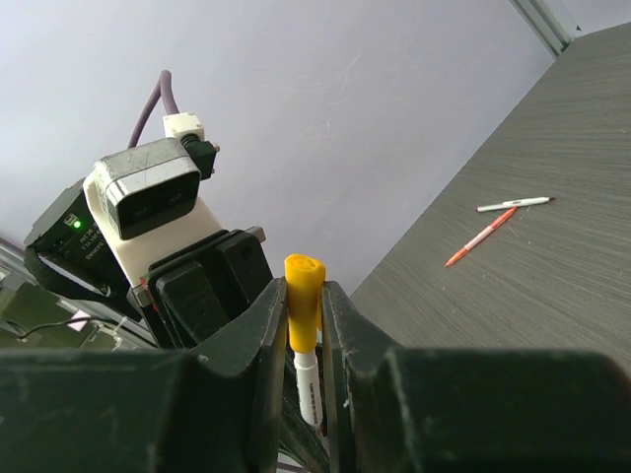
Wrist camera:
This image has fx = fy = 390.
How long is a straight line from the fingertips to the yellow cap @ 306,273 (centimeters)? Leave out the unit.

1.5

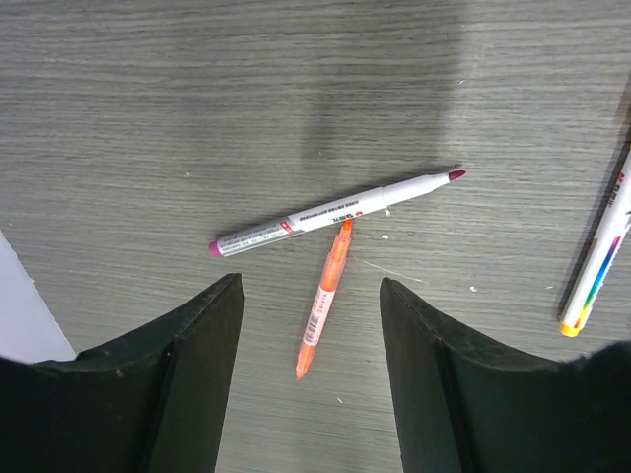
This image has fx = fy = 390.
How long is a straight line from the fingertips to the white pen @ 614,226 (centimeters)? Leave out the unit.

13.0

